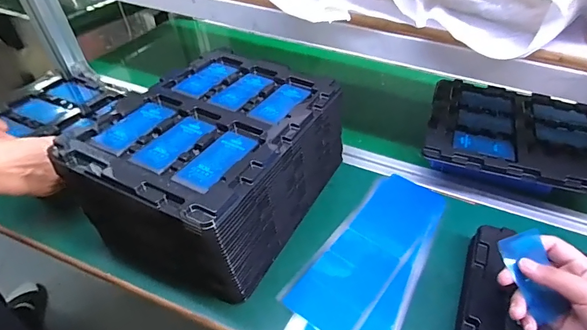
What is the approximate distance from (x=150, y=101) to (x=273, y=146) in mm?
177

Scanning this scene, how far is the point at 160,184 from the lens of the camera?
404mm

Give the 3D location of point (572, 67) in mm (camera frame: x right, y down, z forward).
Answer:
(330, -115, 409)

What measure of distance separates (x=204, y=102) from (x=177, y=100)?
0.03m

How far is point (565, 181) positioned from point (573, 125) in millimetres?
142

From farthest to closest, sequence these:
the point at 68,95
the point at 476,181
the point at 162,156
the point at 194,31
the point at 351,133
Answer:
the point at 194,31 → the point at 68,95 → the point at 351,133 → the point at 476,181 → the point at 162,156

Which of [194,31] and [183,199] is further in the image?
[194,31]

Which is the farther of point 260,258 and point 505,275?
point 260,258

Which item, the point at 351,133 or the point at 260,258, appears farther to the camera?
the point at 351,133

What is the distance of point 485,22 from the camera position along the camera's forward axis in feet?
1.55

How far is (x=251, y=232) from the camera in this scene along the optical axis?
0.44 metres

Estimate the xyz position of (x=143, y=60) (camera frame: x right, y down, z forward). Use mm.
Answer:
(-431, -310, 1206)

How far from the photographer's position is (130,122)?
0.49 m

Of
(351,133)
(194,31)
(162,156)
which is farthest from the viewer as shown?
(194,31)

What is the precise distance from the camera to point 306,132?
0.48m

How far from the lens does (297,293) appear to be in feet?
1.58

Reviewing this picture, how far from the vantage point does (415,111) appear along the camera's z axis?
0.77 meters

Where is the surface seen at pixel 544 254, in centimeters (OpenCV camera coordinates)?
(24.2, 8.7, 34.4)

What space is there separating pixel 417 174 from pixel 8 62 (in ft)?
5.74

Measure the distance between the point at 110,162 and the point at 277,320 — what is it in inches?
9.70

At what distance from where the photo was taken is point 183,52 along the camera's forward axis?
119.8 cm

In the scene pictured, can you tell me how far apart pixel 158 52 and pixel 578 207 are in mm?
1129

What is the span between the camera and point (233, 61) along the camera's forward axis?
59.1 centimetres
